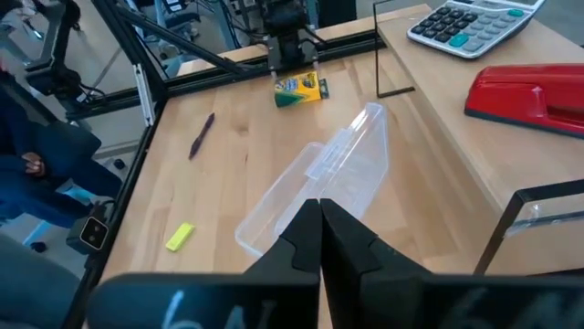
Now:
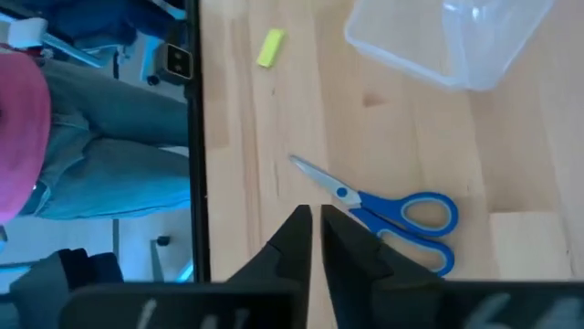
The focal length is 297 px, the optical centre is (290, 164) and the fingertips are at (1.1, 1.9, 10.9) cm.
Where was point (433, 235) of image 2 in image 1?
out of view
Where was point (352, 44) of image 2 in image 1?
[239, 244]
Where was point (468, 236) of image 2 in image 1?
out of view
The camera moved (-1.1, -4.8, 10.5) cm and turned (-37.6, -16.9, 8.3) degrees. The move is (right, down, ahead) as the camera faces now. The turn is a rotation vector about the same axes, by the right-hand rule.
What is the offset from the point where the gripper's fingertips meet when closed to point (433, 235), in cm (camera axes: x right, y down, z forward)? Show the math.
In image 1: out of view, so can't triangulate
Depth by eye ≈ 26.8 cm
Right of the camera ≈ 13.1 cm
Down from the camera ≈ 6.4 cm
Offset = (right, down, depth) - fingertips = (13.1, 6.4, 26.8) - (1.1, 1.9, 10.9) = (12.0, 4.5, 15.9) cm
Between the fingers? no
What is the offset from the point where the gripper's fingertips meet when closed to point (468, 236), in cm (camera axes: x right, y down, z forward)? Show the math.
In image 1: out of view, so can't triangulate
Depth by eye ≈ 25.9 cm
Right of the camera ≈ 15.8 cm
Down from the camera ≈ 6.3 cm
Offset = (right, down, depth) - fingertips = (15.8, 6.3, 25.9) - (1.1, 1.9, 10.9) = (14.7, 4.4, 15.0) cm
Between the fingers? no
